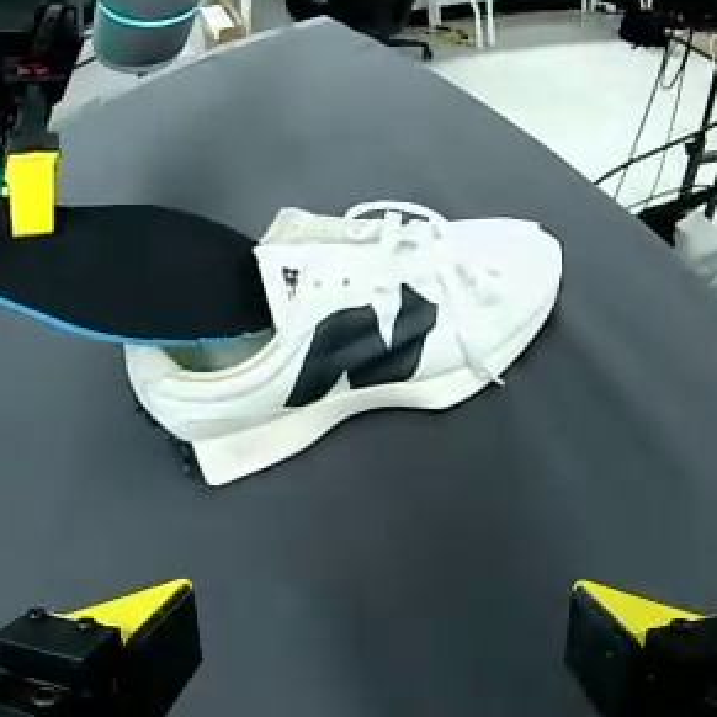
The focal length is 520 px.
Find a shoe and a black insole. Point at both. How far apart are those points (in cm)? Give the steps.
Shoe: at (402, 306), depth ≈ 28.8 cm
Black insole: at (124, 272), depth ≈ 22.4 cm
Gap across the image ≈ 13.6 cm
Depth gap = 28.8 - 22.4 = 6.4 cm
Distance = sqrt(gap across the image^2 + depth gap^2) = sqrt(13.6^2 + 6.4^2) = 15.0 cm
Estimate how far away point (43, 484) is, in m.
0.33
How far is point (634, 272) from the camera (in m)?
0.38
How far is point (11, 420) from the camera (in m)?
0.37
